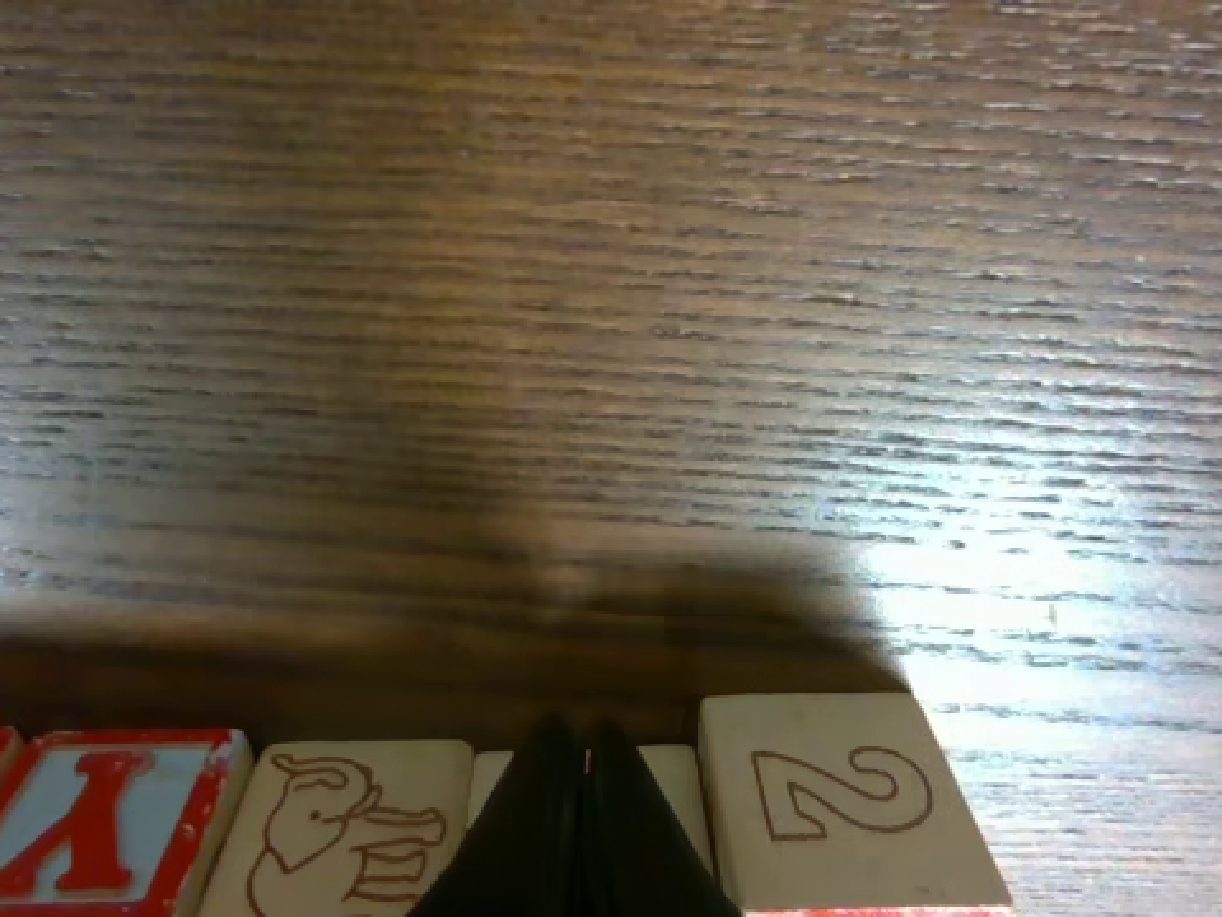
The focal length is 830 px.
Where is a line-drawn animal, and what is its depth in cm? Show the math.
Pixel: (347, 844)
Edges: (262, 834), (438, 843)
Size in pixels = √((438 - 262)² + (843 - 834)²) = 176 px
Physical size ≈ 2.2 cm
Depth = focal length × physical size / size in pixels = 830 × 2.2 / 176 = 10.4 cm
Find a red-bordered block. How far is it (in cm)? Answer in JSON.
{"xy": [100, 829], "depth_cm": 9.9}
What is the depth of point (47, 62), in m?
0.07
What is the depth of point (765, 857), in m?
0.09
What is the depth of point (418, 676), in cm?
10.8
